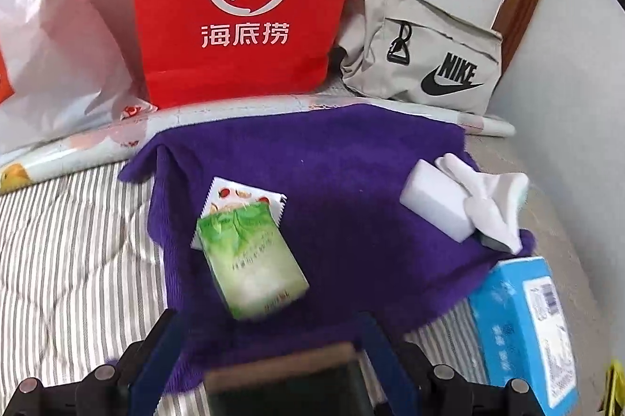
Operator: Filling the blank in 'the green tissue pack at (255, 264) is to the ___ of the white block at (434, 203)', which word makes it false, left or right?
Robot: right
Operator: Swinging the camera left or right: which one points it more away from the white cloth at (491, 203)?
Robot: left
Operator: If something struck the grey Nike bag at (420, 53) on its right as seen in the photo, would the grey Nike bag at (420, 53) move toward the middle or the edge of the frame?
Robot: the middle
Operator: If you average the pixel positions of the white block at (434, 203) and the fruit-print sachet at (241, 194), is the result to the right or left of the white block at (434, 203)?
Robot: left
